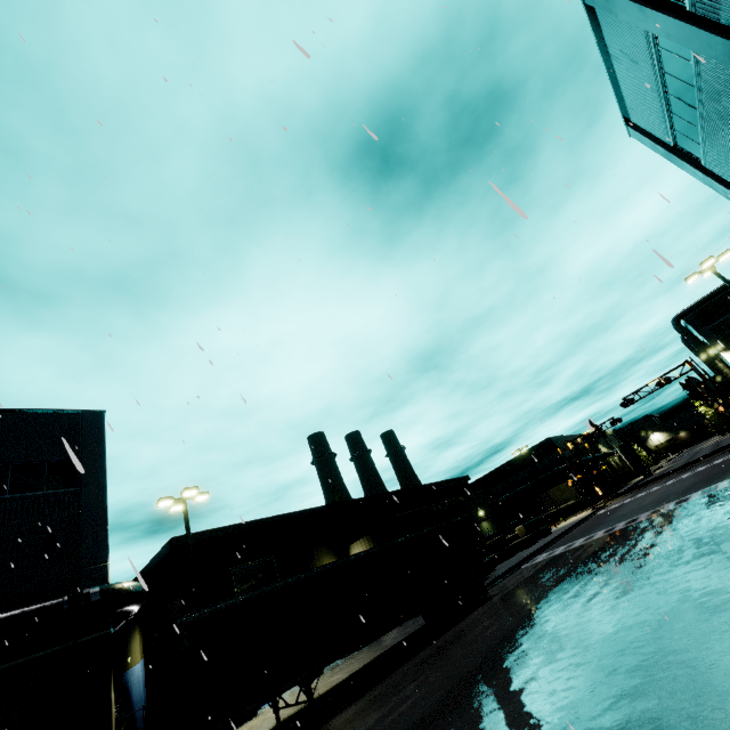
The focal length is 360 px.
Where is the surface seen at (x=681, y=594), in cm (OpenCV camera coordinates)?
(685, 497, 790)

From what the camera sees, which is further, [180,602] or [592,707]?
[180,602]

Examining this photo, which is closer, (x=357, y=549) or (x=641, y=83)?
(x=641, y=83)

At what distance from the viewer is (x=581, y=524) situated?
35.2 m

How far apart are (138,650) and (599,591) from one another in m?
37.7

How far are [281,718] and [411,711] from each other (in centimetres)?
725

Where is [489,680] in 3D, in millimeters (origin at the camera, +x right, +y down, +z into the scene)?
(2818, 7115, 8234)

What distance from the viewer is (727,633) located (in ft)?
18.5

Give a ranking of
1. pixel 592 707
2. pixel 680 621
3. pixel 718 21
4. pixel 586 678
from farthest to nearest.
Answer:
pixel 718 21 > pixel 680 621 > pixel 586 678 > pixel 592 707

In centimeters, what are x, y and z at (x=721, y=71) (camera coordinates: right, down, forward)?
(979, -807, 1002)

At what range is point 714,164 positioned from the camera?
14.2m

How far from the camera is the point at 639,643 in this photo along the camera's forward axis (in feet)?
21.8

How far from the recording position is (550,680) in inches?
271

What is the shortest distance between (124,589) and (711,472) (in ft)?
123

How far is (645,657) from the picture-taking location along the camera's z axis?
20.0 ft

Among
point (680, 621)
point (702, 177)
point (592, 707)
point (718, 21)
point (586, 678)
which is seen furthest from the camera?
point (702, 177)

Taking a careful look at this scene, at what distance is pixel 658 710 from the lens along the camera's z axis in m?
4.69

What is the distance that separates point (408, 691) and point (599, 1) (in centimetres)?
2132

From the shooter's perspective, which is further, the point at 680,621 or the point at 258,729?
the point at 258,729

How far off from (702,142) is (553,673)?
59.2ft

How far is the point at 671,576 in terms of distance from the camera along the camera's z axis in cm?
931

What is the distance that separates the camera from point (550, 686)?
21.8ft

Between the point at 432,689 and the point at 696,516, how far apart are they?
13.2 meters
